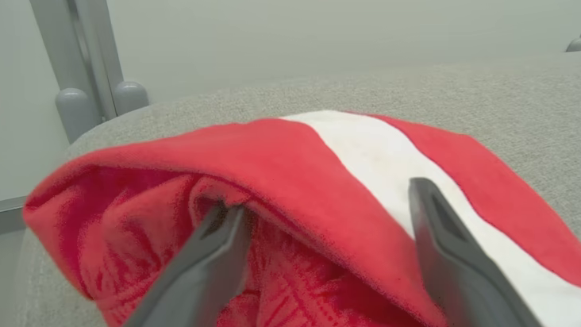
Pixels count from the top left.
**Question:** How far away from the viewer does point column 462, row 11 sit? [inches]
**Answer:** ~26 in

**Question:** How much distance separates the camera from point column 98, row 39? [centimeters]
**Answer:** ~49 cm

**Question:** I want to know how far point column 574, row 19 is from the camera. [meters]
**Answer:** ~0.78 m

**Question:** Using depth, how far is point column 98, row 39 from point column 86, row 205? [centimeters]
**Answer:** ~44 cm

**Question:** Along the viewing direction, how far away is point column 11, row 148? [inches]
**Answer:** ~21 in

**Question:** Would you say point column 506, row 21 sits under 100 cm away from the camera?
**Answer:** yes

